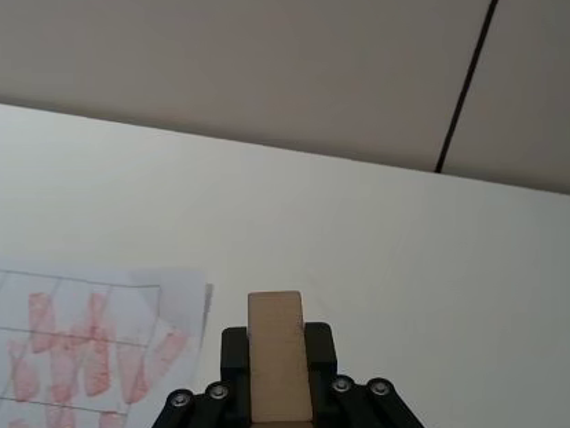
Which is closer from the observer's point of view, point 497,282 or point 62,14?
point 497,282

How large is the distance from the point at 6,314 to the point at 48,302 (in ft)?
0.080

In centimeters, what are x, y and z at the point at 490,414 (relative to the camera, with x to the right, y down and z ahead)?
(11.0, 10.8, 29.6)

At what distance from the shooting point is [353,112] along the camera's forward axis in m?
0.432

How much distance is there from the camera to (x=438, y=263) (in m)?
0.361

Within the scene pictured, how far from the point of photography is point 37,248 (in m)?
0.340

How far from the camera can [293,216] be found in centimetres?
37.8

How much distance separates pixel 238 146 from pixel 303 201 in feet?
0.247

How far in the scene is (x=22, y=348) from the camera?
29.7 cm

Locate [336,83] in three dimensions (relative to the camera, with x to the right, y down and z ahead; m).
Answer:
(0.040, -0.101, 0.419)

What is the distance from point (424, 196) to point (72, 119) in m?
0.285

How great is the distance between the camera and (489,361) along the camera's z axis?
0.316 meters

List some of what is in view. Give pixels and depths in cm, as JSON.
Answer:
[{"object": "small wooden block stamp", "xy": [277, 361], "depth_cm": 15.6}]

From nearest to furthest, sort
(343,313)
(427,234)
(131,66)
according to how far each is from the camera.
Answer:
1. (343,313)
2. (427,234)
3. (131,66)

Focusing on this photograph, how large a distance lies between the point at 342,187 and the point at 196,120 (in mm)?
146

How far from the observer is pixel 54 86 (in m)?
0.463

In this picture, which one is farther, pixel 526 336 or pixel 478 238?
pixel 478 238

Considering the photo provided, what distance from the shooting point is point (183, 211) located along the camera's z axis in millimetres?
372
